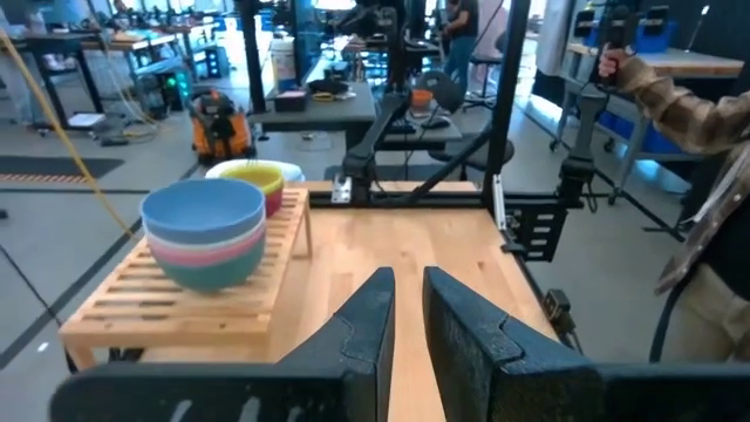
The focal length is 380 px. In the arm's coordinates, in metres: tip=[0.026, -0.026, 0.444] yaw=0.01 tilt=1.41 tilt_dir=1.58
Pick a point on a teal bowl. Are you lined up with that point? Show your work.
Teal bowl: pixel (206, 279)
Where the gripper would land if lowered vertically: below the image
Error right in the image ≈ -0.215 m
Error up in the image ≈ 0.276 m
Image right, in the arm's axes = (cos(yaw), sin(yaw)) = (cos(0.01), sin(0.01)) = (1.000, 0.010)
Image up, in the arm's axes = (-sin(yaw), cos(yaw)) = (-0.010, 1.000)
Move = error right × image right + error up × image up = -0.215 × (1.000, 0.010) + 0.276 × (-0.010, 1.000) = (-0.218, 0.274) m
Target = tip + move = (0.026, -0.026) + (-0.218, 0.274) = (-0.192, 0.248) m
Distance to move = √((-0.218)² + 0.274²) = 0.350 m
Lined up (within 0.02 m)? 0.350 ≥ 0.02, so no
